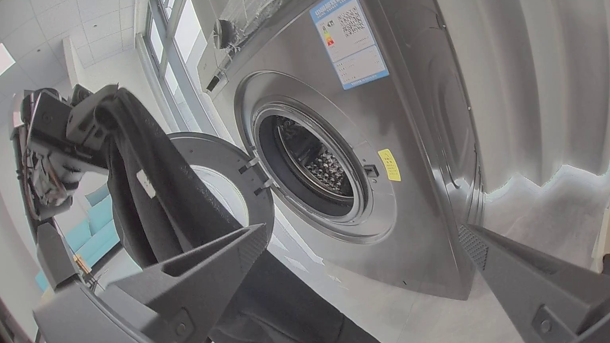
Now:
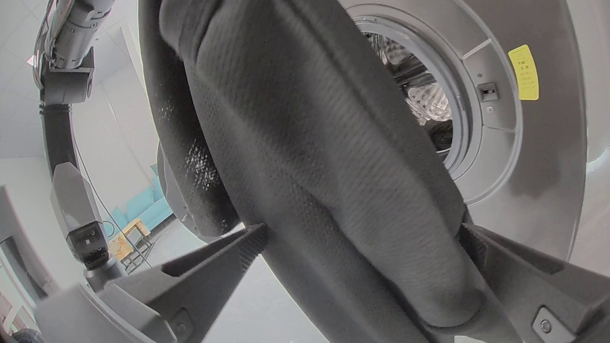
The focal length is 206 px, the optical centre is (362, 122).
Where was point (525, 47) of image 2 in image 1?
[387, 150]
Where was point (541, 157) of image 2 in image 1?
[412, 212]
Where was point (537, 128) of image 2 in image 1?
[405, 196]
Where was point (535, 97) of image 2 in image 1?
[399, 179]
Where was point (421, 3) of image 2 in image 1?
[321, 108]
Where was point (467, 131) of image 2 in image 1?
[362, 192]
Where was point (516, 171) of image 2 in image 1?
[400, 220]
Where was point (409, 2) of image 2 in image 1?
[313, 105]
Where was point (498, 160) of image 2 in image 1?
[387, 212]
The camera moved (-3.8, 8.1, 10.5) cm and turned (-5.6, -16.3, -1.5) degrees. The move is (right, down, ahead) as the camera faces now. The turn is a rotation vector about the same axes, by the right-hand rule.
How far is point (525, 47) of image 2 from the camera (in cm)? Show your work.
Match in image 1: (387, 150)
Lens distortion: too large to triangulate
Estimated depth ≈ 15.0 cm
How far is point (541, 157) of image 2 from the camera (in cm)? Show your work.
Match in image 1: (412, 212)
Lens distortion: too large to triangulate
Estimated depth ≈ 18.6 cm
